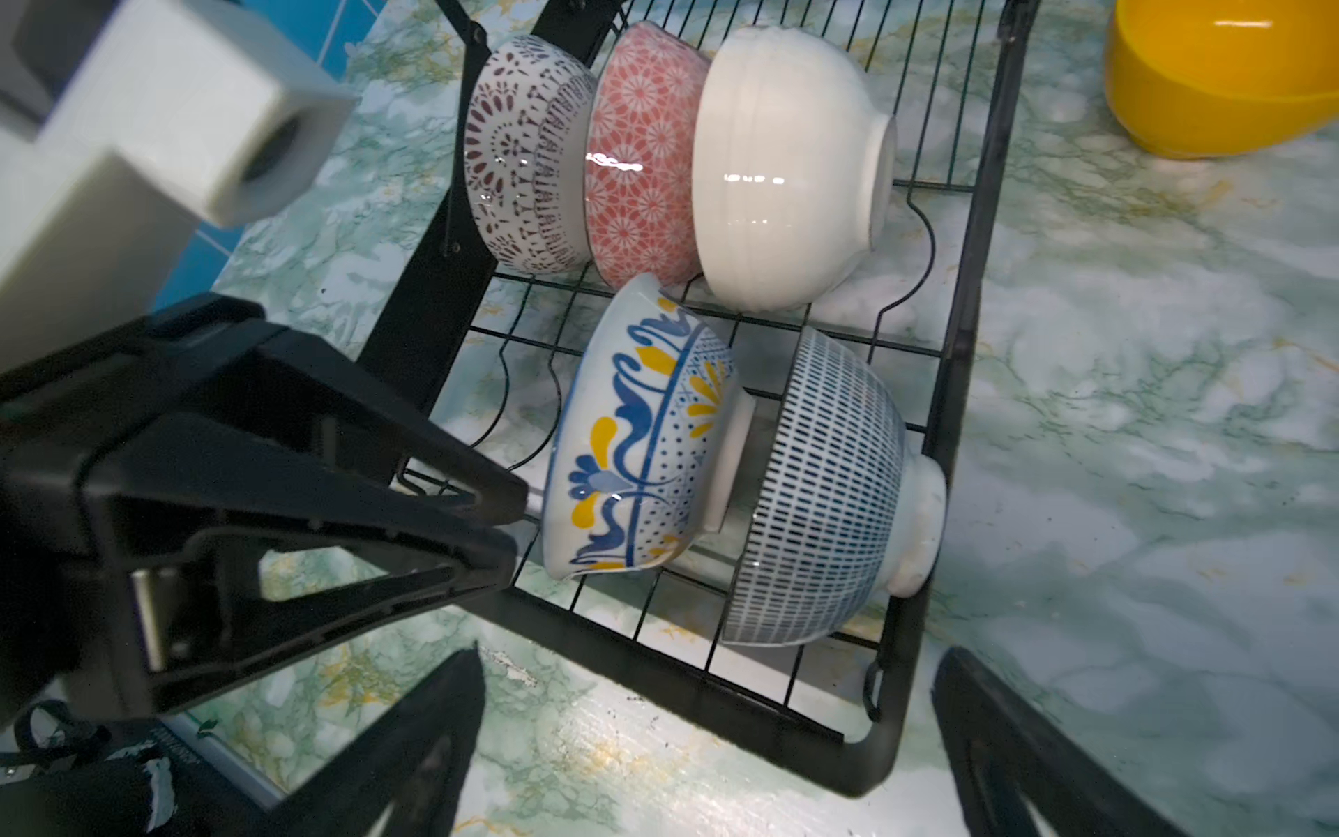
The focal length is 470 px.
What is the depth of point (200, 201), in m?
0.081
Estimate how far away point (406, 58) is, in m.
0.472
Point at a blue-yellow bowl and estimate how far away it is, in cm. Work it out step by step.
Position in the image: (637, 436)
Edge pixels: (564, 411), (713, 467)
Apparent size = √((713 - 564)² + (467 - 411)²) = 159 px
Real size ≈ 5.2 cm
Depth = focal length · real size / apparent size = 470 · 5.2 / 159 = 15.4 cm
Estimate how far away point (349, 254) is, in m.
0.393
